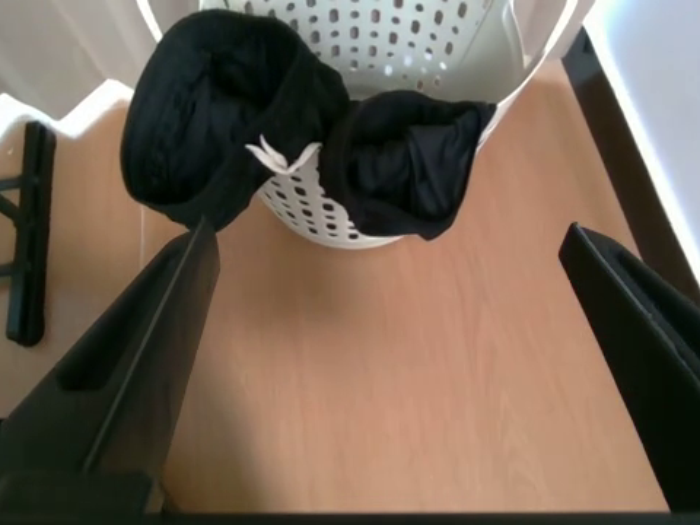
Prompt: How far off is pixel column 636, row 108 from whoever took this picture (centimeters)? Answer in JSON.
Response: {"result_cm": 76.4}

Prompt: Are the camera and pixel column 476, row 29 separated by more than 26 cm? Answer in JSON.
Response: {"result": true}

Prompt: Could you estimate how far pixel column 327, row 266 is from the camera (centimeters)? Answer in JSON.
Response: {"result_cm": 78.2}

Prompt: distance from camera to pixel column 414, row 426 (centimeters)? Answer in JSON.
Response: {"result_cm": 68.9}

